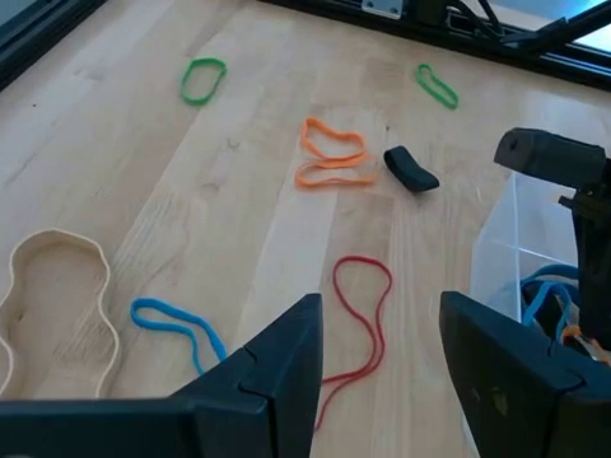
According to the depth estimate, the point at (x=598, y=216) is 186 mm from the camera.
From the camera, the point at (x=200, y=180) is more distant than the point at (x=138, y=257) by 49 mm.
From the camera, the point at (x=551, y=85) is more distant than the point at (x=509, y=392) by 434 mm.
